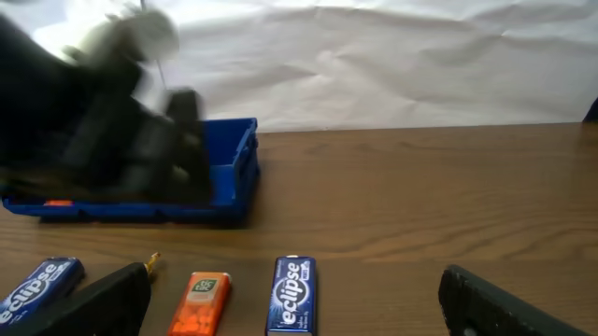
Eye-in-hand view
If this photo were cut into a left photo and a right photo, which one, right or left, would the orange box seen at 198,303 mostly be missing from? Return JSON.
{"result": "right"}
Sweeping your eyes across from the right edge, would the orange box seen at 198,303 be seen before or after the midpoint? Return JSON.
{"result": "after"}
